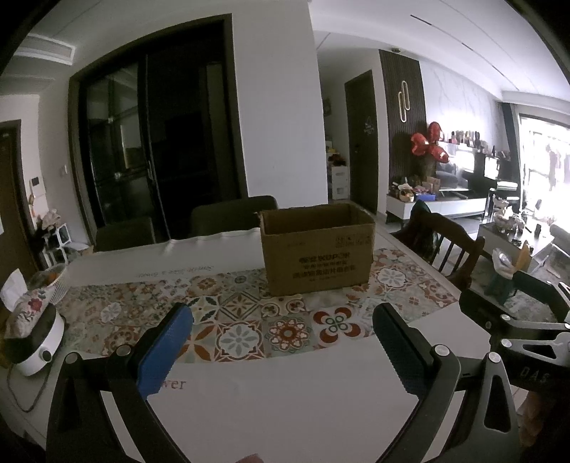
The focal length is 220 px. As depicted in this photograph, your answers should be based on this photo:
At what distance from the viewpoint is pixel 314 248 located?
1.367ft

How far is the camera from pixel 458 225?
1.801ft

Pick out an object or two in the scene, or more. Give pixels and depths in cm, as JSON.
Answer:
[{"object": "brown cardboard box", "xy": [316, 249], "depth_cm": 41.8}, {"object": "white table", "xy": [285, 402], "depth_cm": 24.6}, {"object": "patterned tile-print runner", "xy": [246, 324], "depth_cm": 39.8}]

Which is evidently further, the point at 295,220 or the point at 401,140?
the point at 401,140

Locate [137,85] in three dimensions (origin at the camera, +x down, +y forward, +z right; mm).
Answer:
(-1238, 1102, -1143)

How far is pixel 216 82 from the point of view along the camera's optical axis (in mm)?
1282

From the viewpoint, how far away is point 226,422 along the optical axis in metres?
0.216

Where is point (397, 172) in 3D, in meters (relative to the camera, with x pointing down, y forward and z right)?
(-0.879, 2.384, 1.436)

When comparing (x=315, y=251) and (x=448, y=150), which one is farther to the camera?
(x=448, y=150)

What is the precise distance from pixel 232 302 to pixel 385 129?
2.682 metres

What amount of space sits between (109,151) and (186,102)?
77.9 centimetres

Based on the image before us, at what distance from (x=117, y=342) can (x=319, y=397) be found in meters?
0.415

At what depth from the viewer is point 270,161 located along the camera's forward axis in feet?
4.792

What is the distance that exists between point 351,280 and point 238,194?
131.0 centimetres

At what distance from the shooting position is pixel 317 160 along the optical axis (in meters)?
1.508

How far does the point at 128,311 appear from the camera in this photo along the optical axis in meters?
0.429

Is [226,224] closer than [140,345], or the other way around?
[140,345]

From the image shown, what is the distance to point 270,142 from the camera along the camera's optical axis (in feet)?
4.603
